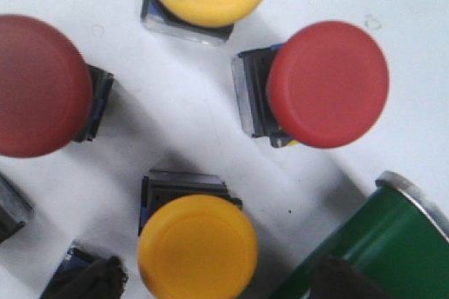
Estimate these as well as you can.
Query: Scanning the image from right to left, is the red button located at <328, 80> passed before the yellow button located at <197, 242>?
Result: yes
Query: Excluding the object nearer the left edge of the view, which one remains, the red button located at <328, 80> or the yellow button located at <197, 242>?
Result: the red button
